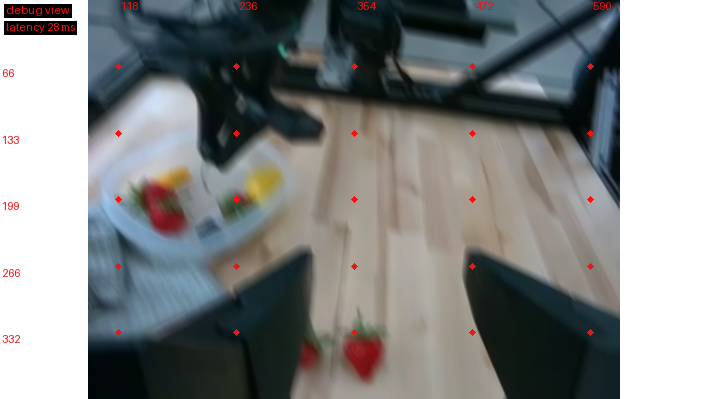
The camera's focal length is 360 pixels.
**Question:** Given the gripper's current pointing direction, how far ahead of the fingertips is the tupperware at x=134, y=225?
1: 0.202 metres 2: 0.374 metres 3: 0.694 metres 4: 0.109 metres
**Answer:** 1

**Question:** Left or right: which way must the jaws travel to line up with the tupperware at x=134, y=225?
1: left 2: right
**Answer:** 1

